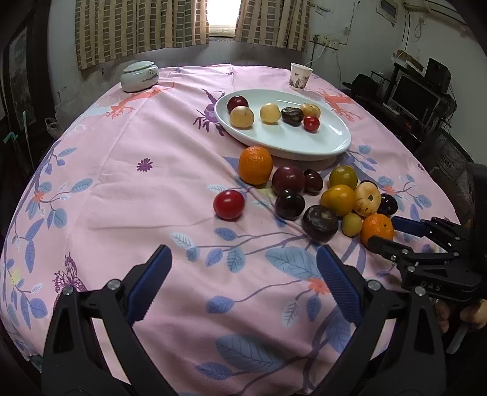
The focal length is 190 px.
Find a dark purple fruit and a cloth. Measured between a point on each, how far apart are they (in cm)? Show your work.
Dark purple fruit: pixel (289, 204), depth ≈ 18.5 cm
Cloth: pixel (244, 314), depth ≈ 12.2 cm
Offset in the image plane ≈ 9.4 cm
Depth offset = 18.5 - 12.2 = 6.3 cm
Total distance = √(offset in the image plane² + depth offset²) = √(9.4² + 6.3²) = 11.3 cm
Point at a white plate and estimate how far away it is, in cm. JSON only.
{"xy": [285, 140], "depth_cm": 29.6}
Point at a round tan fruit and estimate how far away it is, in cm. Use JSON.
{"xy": [367, 194], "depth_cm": 19.9}
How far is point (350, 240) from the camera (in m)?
0.182
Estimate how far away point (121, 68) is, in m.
0.842
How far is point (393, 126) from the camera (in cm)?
79.4
